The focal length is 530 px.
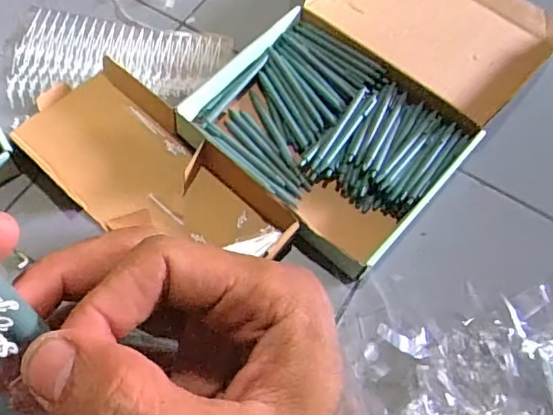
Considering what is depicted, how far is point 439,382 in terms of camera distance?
0.577m

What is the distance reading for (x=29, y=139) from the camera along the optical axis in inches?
25.62

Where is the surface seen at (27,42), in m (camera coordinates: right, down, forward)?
(-0.346, -0.229, 0.711)

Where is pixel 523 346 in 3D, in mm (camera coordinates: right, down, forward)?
(258, 146, 585)

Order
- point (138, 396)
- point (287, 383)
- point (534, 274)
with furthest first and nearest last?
point (534, 274), point (287, 383), point (138, 396)

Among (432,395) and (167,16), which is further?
(167,16)

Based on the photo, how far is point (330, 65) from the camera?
0.715 m

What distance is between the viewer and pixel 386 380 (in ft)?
1.862

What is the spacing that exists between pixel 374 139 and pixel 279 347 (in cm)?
55.1

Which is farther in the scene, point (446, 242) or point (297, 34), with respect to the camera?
point (297, 34)

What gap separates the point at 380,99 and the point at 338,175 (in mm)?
118

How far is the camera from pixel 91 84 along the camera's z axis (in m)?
0.700

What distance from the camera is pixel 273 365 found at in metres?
0.149

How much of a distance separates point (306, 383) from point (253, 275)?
3.4cm

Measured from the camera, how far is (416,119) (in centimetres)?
68.0

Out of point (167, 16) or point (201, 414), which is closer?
point (201, 414)

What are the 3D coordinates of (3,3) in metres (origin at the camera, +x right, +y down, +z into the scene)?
(-0.389, -0.291, 0.725)

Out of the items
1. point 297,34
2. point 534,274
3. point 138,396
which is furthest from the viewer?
point 297,34

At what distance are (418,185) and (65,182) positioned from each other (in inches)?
16.76

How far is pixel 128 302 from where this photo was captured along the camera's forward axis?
0.499 feet

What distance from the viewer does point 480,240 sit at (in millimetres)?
664

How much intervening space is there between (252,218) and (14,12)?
18.02 inches

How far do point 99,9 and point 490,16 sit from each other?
0.557 m
